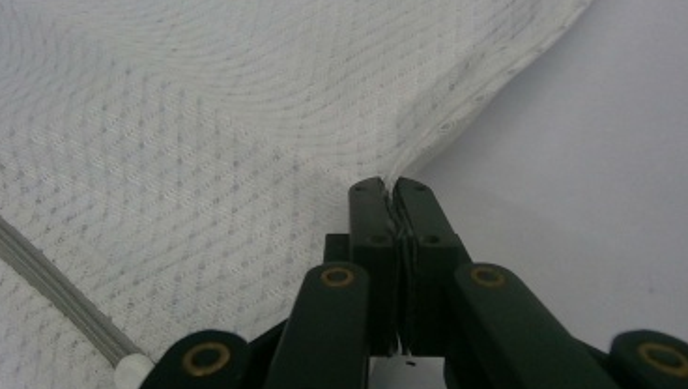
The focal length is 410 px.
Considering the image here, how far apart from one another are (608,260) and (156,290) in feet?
0.417

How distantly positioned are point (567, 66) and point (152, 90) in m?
0.145

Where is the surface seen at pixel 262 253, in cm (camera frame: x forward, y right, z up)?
(11.0, -2.2, -1.6)

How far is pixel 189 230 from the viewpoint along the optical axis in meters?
0.117

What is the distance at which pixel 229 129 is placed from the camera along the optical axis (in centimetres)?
12.9

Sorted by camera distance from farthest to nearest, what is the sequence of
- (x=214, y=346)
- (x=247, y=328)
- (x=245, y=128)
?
(x=245, y=128), (x=247, y=328), (x=214, y=346)

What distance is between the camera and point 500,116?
0.436 feet

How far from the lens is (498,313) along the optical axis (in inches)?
2.37

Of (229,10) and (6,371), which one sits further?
(229,10)

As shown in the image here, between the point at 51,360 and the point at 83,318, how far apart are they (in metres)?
0.011

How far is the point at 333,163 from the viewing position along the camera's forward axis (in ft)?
0.387

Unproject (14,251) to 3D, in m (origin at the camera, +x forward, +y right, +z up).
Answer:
(0.123, -0.099, -0.017)

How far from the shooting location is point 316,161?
0.119 meters

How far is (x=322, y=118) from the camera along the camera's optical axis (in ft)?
0.434

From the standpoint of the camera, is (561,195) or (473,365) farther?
(561,195)

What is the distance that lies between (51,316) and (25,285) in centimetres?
1.6

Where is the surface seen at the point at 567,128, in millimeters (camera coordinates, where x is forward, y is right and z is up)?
(132, 74, 22)

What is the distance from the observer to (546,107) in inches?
5.32

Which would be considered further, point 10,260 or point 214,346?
point 10,260

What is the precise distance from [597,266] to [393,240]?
76mm

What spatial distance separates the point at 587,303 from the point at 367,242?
3.08 inches

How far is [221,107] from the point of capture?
13.5cm

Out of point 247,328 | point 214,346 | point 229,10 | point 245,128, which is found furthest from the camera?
point 229,10
